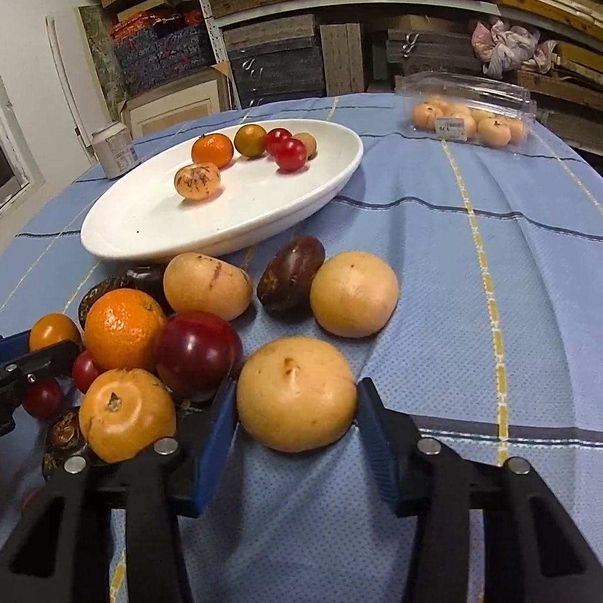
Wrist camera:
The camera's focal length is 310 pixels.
<question>After a left-right flip of the image, is the dark fruit at [200, 350] to the right or left of the speckled tan fruit at [296, 396]?</question>
<answer>right</answer>
<question>After spinning the image a half circle, would the dark fruit at [200, 350] lie right or left of centre?</question>
<answer>right</answer>
